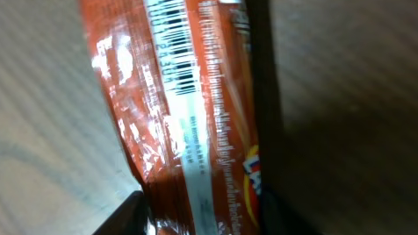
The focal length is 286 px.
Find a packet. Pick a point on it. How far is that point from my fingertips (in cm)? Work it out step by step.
Where the fingertips would meet: at (196, 212), depth: about 9.5 cm
Packet: at (181, 110), depth: about 7.6 cm
Forward = object depth - fingertip depth = 7.6 - 9.5 = -1.9 cm
Right of the fingertips: about -0.4 cm
Down from the fingertips: about -3.4 cm
Straight-line distance = sqrt(forward^2 + right^2 + down^2) = sqrt((-1.9)^2 + (-0.4)^2 + (-3.4)^2) = 3.9 cm
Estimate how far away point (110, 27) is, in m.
0.079
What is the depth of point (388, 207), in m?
0.080
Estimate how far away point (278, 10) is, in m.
0.078
